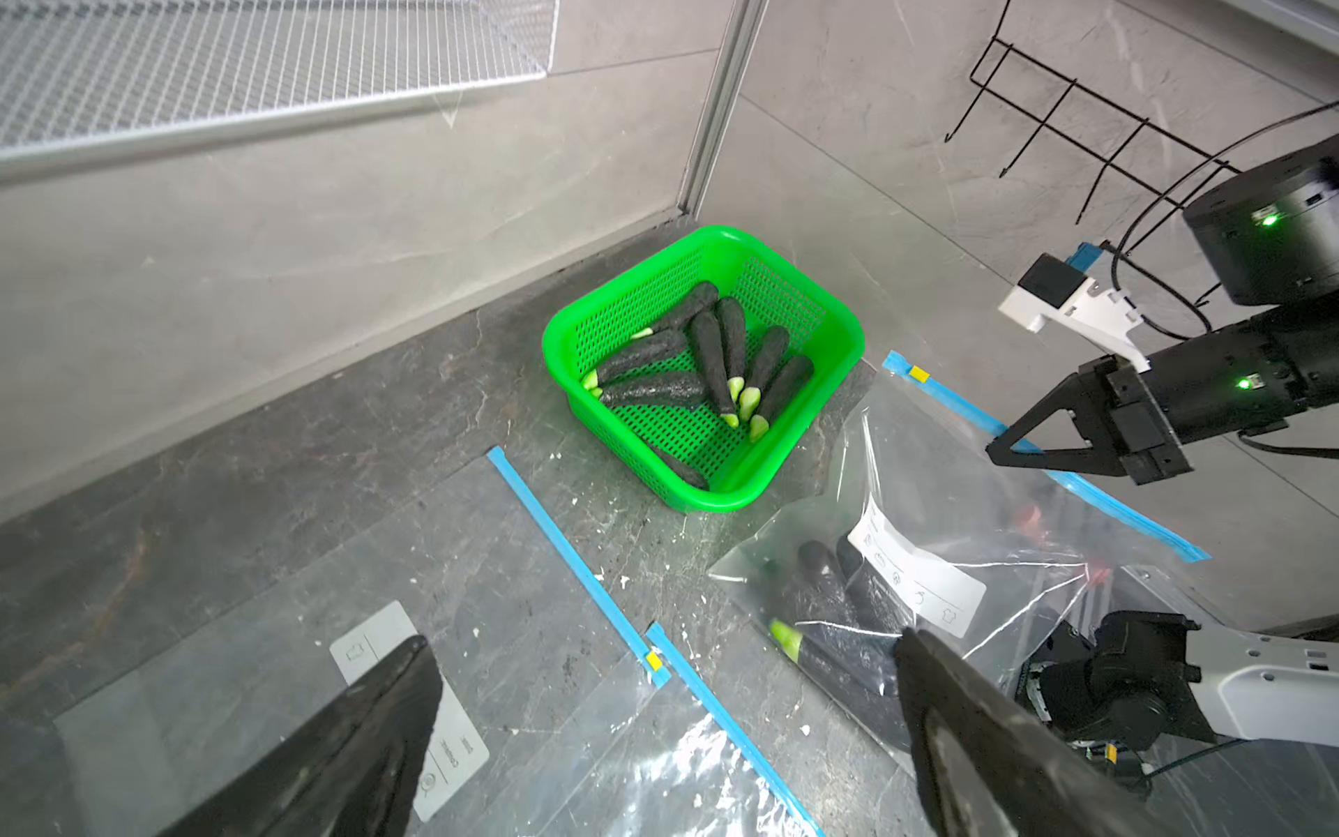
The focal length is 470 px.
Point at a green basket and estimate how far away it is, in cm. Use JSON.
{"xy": [722, 257], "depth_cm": 67.9}
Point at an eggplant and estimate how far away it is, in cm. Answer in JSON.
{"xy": [792, 376], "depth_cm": 61.8}
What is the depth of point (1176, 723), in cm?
37.6
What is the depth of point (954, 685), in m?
0.078
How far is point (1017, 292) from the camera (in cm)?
32.6
